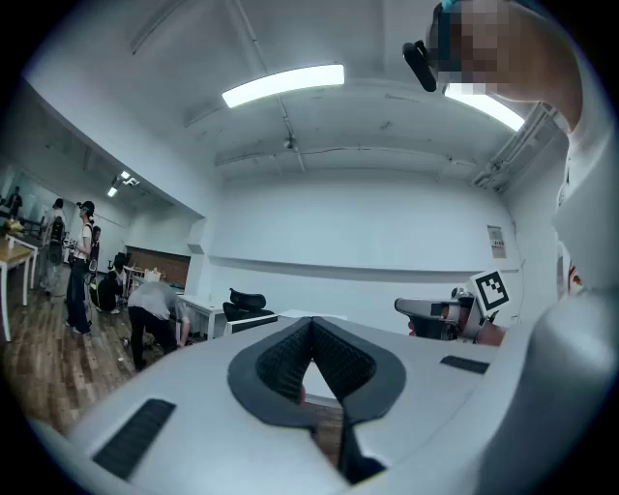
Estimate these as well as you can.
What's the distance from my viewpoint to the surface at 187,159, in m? 1.746 metres
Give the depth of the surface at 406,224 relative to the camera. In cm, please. 177.6 centimetres
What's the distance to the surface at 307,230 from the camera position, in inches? 80.8 inches
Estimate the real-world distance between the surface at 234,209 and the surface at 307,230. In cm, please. 147.8 centimetres
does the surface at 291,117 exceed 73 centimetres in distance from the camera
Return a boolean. true
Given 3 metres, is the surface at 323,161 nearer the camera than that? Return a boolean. true
